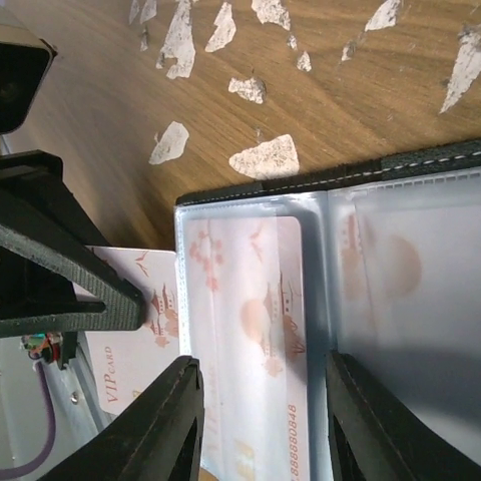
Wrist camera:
Prompt: how far is the card holder near (443, 263) off the gripper centerline, left or right? Answer in a sentence.
Response: To be in line with the card holder near (443, 263), the fingertips should slide 0.036 m to the right.

Prompt: How much do I need to move up or down, in my own frame, to center the gripper on the card holder near (443, 263)? Answer in a sentence.
Response: Looking through the wrist camera, the vertical separation between the gripper's forward line and the card holder near (443, 263) is 0.033 m up.

Prompt: Work out how far the card holder near (443, 263) is from the camera's viewpoint. Answer in a sentence.
Response: The distance between the lens and the card holder near (443, 263) is 0.079 m.

